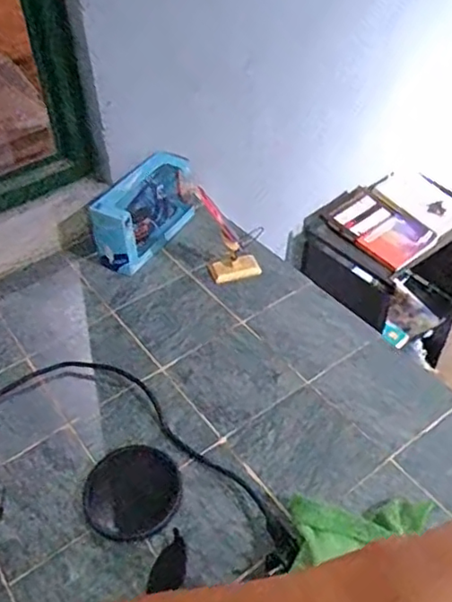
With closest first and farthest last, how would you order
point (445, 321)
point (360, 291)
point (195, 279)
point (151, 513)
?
1. point (151, 513)
2. point (195, 279)
3. point (360, 291)
4. point (445, 321)

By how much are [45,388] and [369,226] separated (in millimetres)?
958

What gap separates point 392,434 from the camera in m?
0.813

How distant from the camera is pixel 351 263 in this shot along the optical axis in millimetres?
1497

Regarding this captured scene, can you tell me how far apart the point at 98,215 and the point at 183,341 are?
27.9cm

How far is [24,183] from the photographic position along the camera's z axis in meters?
1.111

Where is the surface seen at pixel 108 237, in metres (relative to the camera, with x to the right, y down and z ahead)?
(-0.206, -0.111, 1.034)

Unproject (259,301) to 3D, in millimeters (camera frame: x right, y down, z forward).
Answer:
(55, 1, 1001)

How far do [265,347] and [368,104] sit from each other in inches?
51.82

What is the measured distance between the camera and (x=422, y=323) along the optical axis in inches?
70.80

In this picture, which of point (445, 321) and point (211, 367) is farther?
point (445, 321)

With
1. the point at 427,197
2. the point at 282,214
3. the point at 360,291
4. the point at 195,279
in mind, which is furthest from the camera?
the point at 282,214

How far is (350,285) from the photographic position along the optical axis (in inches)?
57.40

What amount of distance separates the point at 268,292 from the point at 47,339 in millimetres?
369

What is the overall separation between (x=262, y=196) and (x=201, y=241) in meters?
0.974

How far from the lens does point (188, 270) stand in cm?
106.7

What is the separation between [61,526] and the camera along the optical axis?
72.8cm

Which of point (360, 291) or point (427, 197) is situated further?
point (427, 197)

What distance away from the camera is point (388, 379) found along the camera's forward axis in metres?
0.883

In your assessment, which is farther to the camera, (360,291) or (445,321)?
(445,321)

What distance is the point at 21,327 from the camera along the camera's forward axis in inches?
38.63

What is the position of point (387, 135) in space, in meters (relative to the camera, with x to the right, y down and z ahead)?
(0.562, -0.574, 2.083)

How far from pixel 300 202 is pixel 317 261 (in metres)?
0.691
